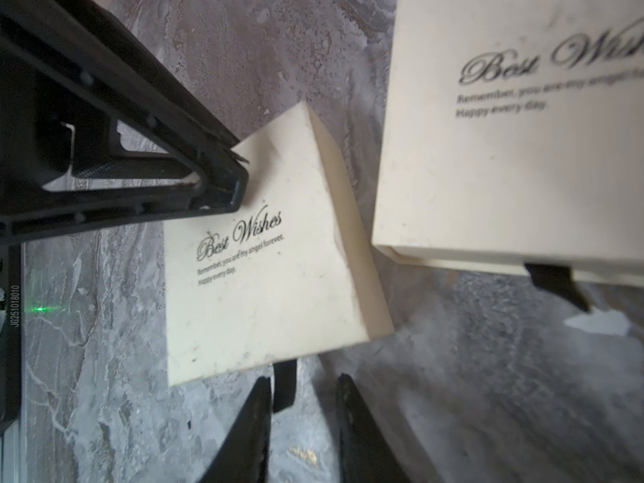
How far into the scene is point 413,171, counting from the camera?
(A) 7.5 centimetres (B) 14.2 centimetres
(A) 7.5 centimetres
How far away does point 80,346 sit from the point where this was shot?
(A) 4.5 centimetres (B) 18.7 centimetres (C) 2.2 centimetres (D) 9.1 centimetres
(B) 18.7 centimetres
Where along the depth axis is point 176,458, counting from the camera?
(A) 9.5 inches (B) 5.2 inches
(B) 5.2 inches
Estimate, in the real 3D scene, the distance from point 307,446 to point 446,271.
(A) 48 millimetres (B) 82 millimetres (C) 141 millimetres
(B) 82 millimetres
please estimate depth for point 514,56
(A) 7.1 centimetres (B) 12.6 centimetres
(A) 7.1 centimetres
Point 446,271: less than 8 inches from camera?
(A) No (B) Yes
(B) Yes
